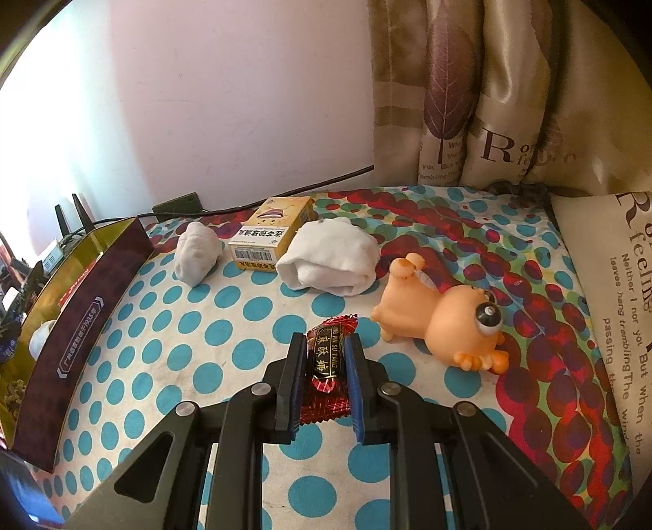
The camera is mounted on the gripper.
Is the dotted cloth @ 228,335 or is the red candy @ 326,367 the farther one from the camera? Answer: the dotted cloth
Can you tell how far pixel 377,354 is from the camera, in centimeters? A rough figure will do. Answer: 14 centimeters
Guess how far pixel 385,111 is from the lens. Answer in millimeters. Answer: 232 millimeters
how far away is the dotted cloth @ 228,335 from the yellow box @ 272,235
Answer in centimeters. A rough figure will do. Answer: 9 centimeters
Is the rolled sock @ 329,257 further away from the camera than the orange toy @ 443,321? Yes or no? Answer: yes
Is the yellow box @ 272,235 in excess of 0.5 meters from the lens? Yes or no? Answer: no
